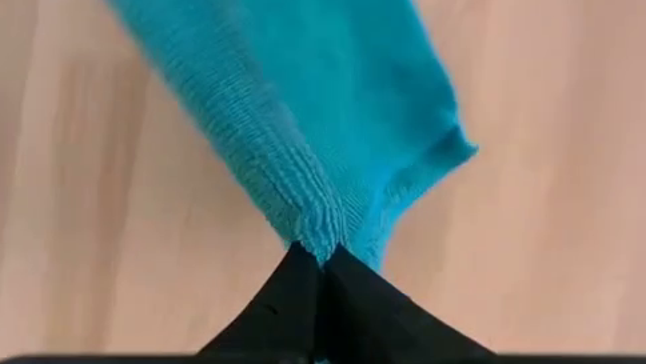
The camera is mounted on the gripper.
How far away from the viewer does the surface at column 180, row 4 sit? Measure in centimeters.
16.1
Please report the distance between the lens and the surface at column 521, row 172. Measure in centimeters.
20.8
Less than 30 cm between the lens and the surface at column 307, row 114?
Yep.
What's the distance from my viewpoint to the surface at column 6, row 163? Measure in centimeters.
16.3
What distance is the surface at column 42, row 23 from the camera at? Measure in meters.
0.164
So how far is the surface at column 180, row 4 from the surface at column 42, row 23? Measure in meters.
0.059
